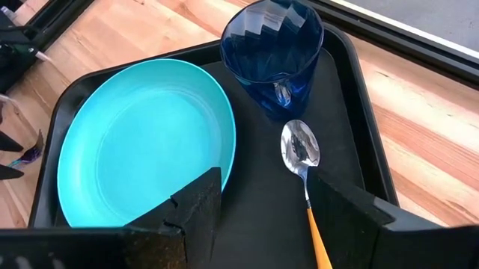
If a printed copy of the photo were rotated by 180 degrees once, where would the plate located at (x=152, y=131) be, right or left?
right
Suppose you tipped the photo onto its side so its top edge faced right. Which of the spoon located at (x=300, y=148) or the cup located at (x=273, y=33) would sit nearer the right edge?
the cup
